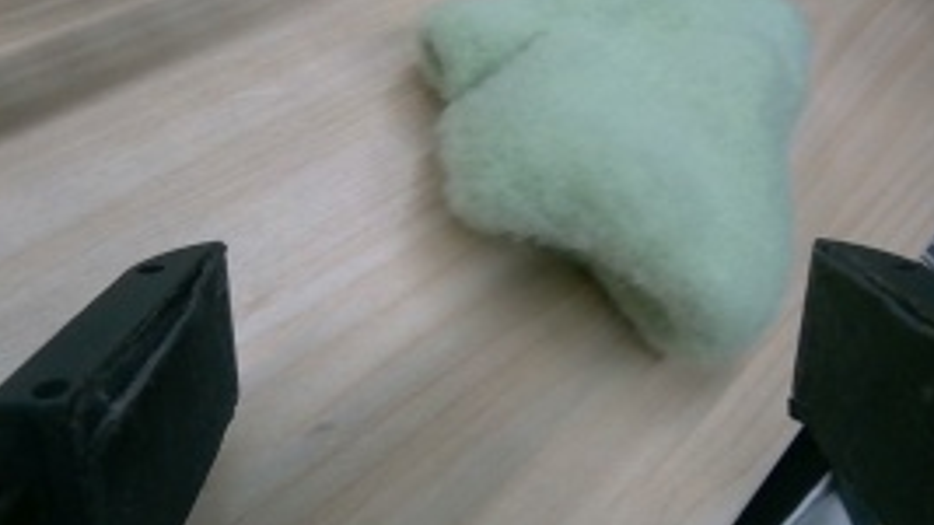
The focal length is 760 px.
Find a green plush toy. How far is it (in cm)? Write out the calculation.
Position in the image: (620, 71)
Opposite edges: (441, 113), (786, 143)
Size in pixels = √((786 − 441)² + (143 − 113)²) = 346 px
Physical size ≈ 7.0 cm
Distance from the camera = focal length × physical size ÷ size in pixels = 760 × 7.0 ÷ 346 = 15.4 cm
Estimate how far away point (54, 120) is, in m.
0.127
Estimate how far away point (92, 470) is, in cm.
6.1
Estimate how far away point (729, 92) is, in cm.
14.9
